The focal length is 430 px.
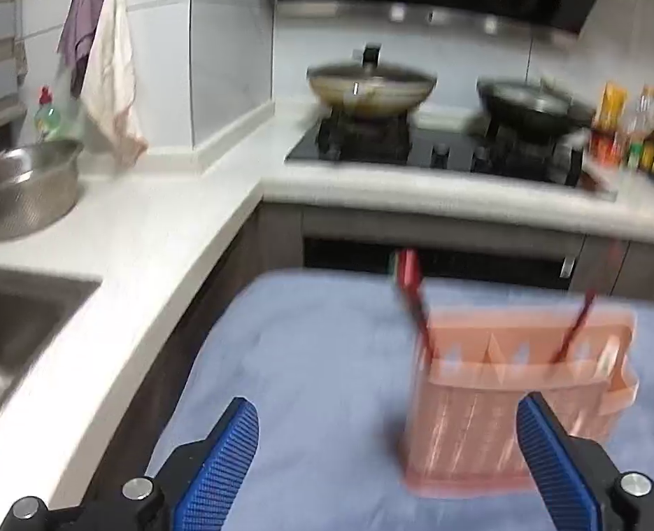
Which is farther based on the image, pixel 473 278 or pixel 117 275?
pixel 473 278

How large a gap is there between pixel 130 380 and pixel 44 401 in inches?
3.79

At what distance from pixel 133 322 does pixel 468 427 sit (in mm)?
359

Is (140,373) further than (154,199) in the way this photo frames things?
No

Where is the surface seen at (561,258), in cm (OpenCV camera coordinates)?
(49.5, -1.9, 81.8)

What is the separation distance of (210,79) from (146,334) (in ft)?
2.000

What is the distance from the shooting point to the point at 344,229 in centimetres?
85.7

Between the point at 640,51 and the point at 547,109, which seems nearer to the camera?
the point at 547,109

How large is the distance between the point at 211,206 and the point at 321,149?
36.1cm

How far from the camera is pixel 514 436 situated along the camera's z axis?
0.276 meters

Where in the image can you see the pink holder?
(513, 389)

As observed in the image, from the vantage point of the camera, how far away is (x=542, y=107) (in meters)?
0.851

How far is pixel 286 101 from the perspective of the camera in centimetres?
130.5

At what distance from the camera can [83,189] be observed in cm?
79.2

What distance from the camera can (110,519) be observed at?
0.064 metres

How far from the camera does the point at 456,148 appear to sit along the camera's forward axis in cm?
103.7

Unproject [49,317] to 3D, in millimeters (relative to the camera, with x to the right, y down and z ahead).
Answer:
(-343, 58, 445)

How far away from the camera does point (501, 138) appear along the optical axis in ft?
3.274
